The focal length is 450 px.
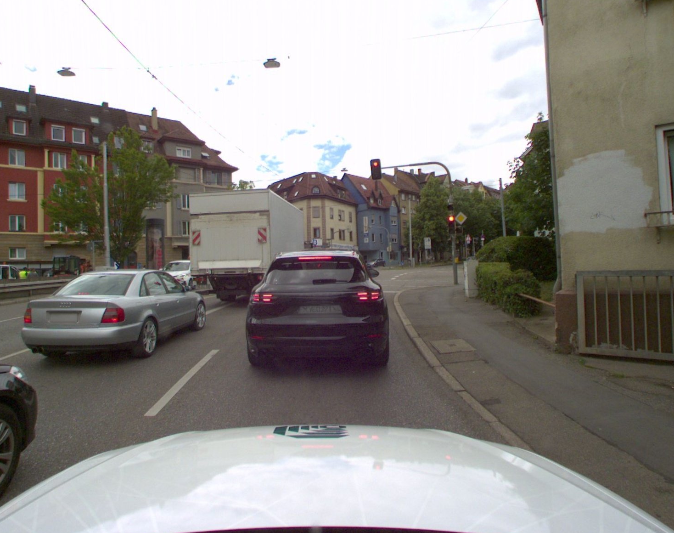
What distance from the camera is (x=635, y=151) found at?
619cm

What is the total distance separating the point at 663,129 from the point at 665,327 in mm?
2512

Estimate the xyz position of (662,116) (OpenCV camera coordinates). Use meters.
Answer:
(4.15, -1.92, 6.03)

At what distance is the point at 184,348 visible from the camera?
7.52 meters

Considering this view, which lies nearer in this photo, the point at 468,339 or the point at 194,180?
the point at 468,339

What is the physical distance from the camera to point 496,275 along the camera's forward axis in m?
10.2

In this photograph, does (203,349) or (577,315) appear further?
(203,349)

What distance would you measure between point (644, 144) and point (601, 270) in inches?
67.6

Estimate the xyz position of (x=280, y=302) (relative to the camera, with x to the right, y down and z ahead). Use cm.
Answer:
(-75, 45, 568)

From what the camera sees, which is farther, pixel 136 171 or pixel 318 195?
pixel 318 195

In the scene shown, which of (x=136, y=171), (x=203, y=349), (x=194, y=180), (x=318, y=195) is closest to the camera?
(x=203, y=349)

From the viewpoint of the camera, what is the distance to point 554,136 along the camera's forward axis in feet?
21.8

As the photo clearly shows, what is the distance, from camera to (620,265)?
20.5 ft

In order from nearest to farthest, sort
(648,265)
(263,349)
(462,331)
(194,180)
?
(263,349) < (648,265) < (462,331) < (194,180)

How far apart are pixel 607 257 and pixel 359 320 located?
353cm

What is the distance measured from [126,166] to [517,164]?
2197cm

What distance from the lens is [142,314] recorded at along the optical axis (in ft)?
21.8

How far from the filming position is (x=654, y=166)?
6.09 metres

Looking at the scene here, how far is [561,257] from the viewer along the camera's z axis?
260 inches

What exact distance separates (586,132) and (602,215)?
3.86 ft

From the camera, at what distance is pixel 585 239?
21.2 feet

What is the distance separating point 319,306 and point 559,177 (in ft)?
12.9

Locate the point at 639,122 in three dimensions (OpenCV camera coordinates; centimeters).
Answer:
(394, -187, 615)
